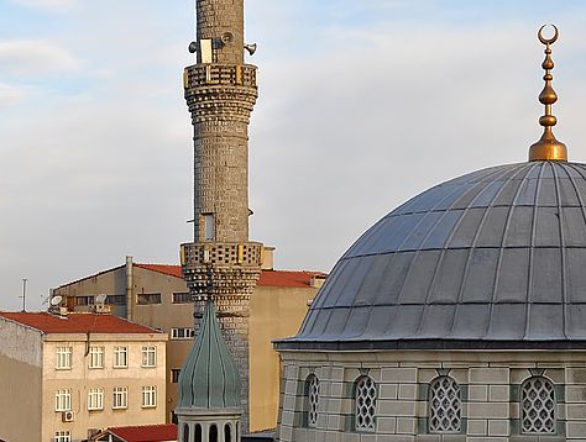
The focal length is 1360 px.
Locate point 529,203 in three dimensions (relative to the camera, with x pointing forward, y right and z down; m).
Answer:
(17.44, 3.00, -0.23)

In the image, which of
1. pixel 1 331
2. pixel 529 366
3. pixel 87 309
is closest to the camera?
pixel 529 366

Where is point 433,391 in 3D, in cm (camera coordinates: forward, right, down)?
(1583, 161, 196)

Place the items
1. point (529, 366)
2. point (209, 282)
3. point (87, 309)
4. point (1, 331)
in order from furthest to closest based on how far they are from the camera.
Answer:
1. point (87, 309)
2. point (1, 331)
3. point (209, 282)
4. point (529, 366)

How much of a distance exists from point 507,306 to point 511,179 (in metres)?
2.71

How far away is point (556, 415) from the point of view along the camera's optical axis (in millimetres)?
15379

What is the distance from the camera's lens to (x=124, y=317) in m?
50.6

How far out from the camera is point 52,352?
41.9m

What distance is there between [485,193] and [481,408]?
11.7ft

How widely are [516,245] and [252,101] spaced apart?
59.0 ft

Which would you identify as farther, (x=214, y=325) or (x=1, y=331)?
(x=1, y=331)

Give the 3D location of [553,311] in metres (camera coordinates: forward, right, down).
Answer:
(15.98, 3.01, 1.05)

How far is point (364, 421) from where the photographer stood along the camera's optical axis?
16.3 meters

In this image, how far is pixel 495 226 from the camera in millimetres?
17117

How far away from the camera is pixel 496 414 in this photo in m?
15.4

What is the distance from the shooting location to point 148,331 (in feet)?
153

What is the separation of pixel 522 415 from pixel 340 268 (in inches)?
155

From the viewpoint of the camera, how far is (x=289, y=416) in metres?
17.6

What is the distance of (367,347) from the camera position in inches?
638

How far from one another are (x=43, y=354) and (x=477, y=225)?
2658 centimetres

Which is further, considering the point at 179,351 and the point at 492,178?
the point at 179,351

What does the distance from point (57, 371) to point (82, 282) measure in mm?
11564
